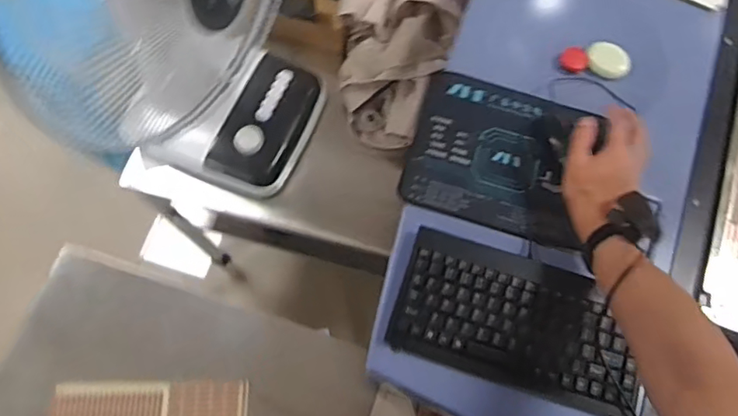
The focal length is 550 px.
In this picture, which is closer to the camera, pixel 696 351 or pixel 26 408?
pixel 696 351

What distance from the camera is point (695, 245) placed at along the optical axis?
2.254 feet

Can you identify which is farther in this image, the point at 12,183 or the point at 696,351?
the point at 12,183

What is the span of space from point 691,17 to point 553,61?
0.214 metres

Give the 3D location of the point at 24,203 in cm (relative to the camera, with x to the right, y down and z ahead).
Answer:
(-130.5, -1.8, 215.5)

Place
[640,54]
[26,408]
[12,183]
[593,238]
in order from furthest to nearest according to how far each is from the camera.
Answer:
[12,183], [26,408], [640,54], [593,238]

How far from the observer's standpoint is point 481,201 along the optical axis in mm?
708

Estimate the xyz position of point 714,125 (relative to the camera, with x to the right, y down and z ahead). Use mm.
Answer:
(475, -113, 738)

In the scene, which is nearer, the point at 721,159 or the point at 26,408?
the point at 721,159

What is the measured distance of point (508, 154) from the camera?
28.65 inches

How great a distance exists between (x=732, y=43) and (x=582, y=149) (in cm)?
35.8

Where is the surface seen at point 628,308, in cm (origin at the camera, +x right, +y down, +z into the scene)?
(24.6, 9.5, 51.0)

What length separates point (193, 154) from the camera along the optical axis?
0.979 meters

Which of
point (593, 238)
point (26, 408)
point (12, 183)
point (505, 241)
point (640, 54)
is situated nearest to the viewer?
point (593, 238)

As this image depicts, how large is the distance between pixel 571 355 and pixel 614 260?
128mm

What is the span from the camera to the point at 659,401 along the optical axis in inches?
17.44

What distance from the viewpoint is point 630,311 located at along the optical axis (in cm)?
50.7

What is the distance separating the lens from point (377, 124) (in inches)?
40.40

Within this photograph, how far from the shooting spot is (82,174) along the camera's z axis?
2374mm

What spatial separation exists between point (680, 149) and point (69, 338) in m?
0.978

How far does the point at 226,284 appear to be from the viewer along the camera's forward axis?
1589mm

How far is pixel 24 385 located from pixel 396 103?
2.540 feet

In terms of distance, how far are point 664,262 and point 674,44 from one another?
0.329 m
